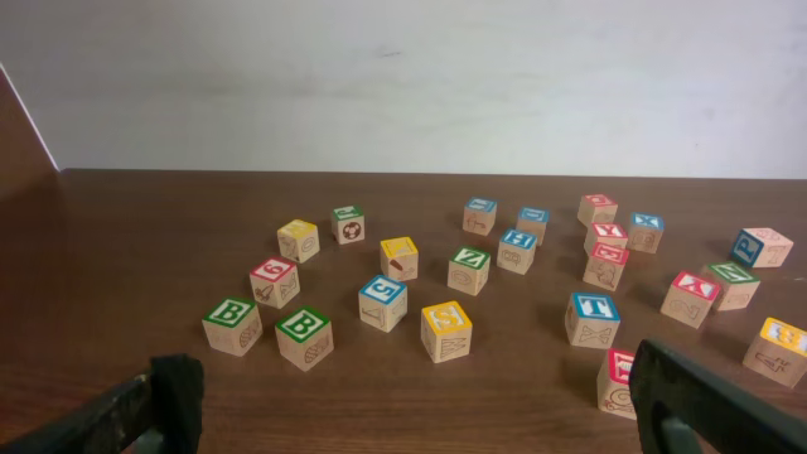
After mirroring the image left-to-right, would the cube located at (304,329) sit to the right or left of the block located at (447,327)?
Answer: right
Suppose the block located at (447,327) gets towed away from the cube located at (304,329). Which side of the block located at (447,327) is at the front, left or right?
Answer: right
